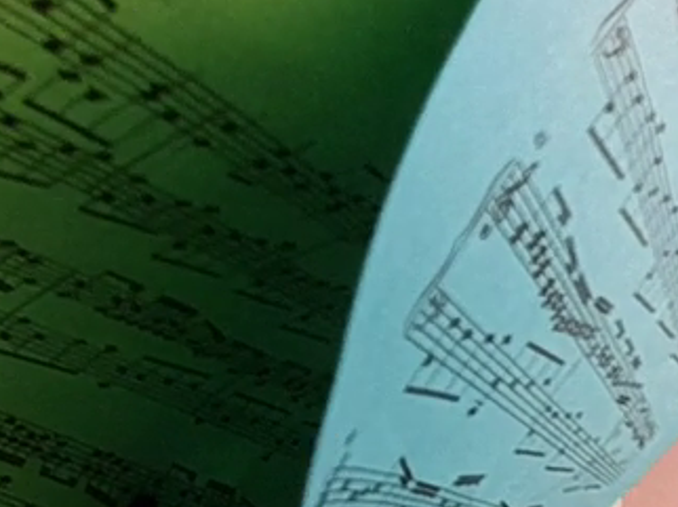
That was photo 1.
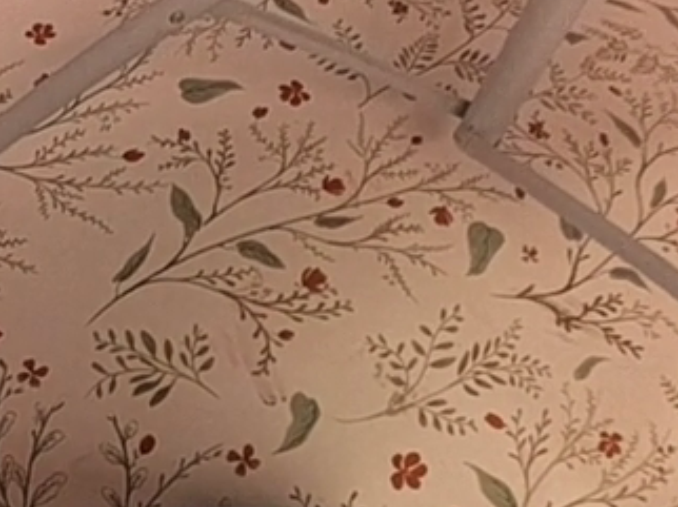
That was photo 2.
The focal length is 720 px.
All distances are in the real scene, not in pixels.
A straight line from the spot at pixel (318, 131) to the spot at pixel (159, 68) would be 0.090m long.
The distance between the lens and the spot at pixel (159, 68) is 0.362m.
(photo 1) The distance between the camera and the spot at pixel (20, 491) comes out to 0.132m.
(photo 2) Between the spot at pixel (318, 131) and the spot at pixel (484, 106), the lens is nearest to the spot at pixel (484, 106).
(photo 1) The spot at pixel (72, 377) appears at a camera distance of 0.140m.
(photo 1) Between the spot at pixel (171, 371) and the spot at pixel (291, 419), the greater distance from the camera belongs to the spot at pixel (291, 419).
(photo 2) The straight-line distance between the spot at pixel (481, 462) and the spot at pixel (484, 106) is 0.151m.
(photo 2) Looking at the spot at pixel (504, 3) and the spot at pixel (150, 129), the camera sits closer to the spot at pixel (150, 129).
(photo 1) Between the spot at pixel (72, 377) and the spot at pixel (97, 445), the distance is 0.017m.
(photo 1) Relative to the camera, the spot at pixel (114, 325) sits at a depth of 0.142m.
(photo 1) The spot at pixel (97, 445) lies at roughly 0.146m from the camera.
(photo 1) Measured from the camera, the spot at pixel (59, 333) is 0.135m away.
